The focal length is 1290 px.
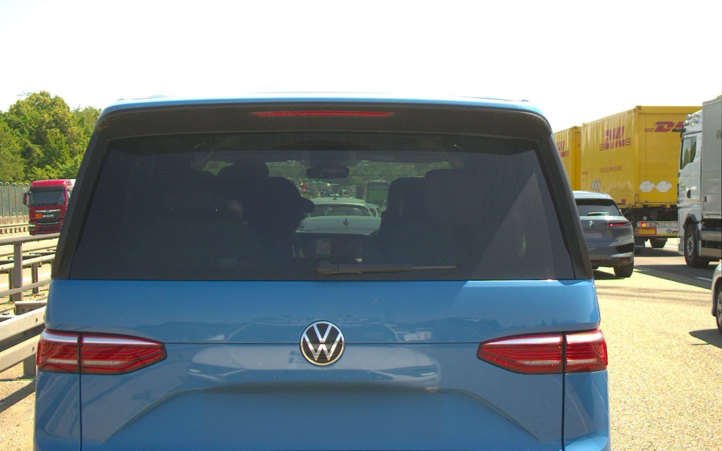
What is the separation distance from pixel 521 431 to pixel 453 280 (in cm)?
49

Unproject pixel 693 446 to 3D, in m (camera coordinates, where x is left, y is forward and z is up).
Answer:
(-2.11, 8.11, -1.41)

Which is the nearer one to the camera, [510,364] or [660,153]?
[510,364]

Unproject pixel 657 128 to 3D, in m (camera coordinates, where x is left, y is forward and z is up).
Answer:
(-8.08, 34.82, 2.48)

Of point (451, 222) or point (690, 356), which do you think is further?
point (690, 356)

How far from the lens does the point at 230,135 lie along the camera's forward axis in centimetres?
393

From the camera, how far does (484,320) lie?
3.80m

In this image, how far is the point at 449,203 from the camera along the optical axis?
159 inches

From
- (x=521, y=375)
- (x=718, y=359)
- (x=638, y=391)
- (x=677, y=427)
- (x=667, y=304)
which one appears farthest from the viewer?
(x=667, y=304)

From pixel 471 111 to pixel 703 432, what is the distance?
4.76 meters

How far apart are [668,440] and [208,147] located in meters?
5.21

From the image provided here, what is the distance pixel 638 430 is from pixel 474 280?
5221 mm

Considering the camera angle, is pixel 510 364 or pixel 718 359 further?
pixel 718 359

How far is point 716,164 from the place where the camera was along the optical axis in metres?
27.5

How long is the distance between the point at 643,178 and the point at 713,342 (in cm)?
2180

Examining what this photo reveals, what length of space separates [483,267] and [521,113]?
68cm

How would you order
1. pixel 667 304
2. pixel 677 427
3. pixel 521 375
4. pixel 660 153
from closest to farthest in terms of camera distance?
pixel 521 375 → pixel 677 427 → pixel 667 304 → pixel 660 153

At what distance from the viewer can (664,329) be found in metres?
15.2

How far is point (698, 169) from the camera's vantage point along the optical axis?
2918cm

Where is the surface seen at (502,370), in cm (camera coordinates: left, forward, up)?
(-43, 385, -44)

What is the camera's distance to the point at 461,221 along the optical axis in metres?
3.91

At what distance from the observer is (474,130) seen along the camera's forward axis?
3880 mm

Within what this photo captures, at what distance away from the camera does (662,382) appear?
1079 cm
